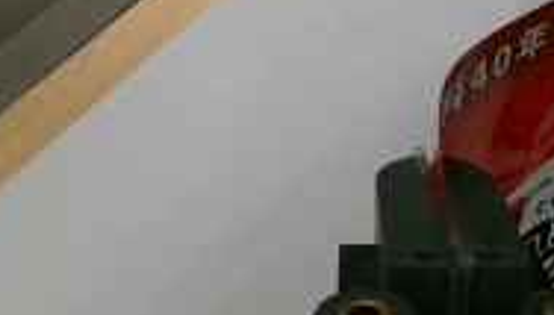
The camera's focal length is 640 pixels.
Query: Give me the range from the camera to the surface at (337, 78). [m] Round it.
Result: 0.41
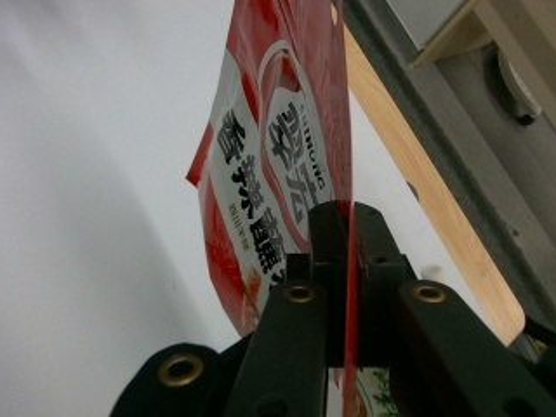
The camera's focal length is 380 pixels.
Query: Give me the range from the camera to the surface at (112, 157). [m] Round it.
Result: 0.39
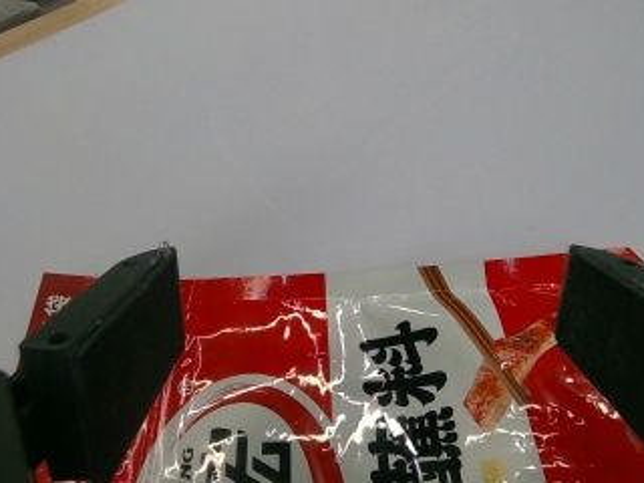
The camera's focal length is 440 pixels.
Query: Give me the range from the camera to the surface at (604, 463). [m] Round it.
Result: 0.11
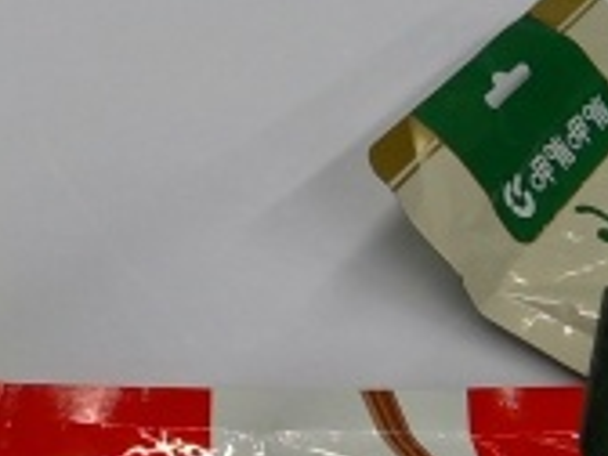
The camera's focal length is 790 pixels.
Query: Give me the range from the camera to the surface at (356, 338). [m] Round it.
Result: 0.21
